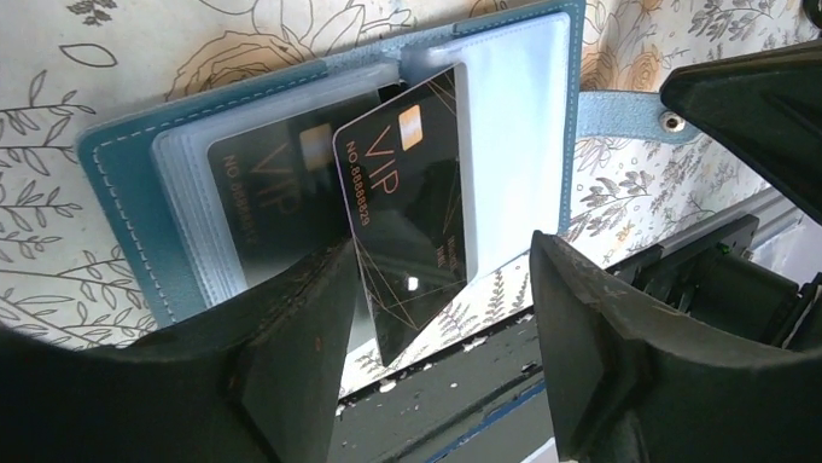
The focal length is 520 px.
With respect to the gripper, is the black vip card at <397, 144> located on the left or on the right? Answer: left
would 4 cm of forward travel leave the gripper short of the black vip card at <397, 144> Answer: no
